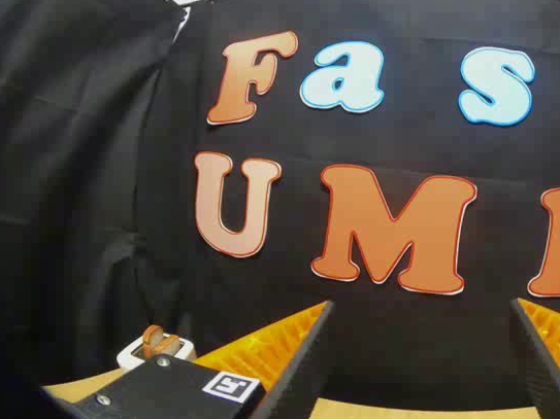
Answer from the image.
The distance between the lens and the surface at x=248, y=49 is 893mm.
Looking through the camera, the surface at x=401, y=84 is about 684mm away.
The camera is separated from the surface at x=229, y=48 by 924mm.
Seen from the camera, the surface at x=202, y=154 lies at a depth of 950mm.
The camera sees the surface at x=256, y=80 at a depth of 872mm.
A straight line from the surface at x=248, y=49 to the surface at x=538, y=70 would be 793mm long.
